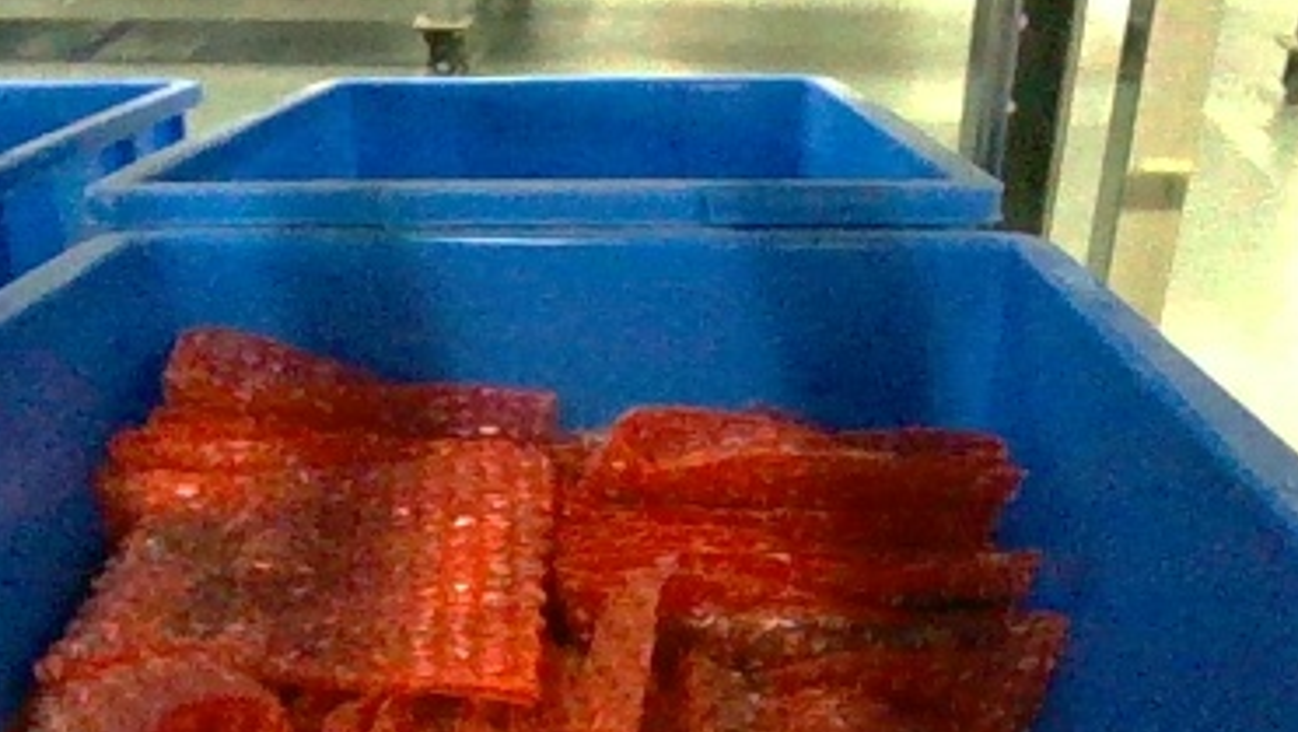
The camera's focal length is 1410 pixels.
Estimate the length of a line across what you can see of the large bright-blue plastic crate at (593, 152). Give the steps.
Real span: about 34.7 cm
Opposite edges: (173, 152), (949, 152)
Span in pixels = 949 - 173 = 776 px
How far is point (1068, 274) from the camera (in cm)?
46.5
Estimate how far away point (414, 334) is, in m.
0.521
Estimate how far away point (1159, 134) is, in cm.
76.7
